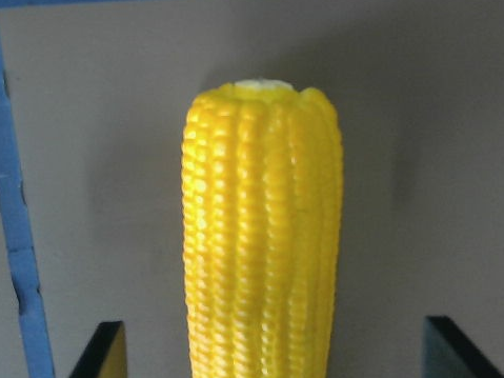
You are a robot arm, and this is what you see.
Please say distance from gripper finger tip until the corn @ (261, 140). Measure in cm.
Approximately 6.6 centimeters
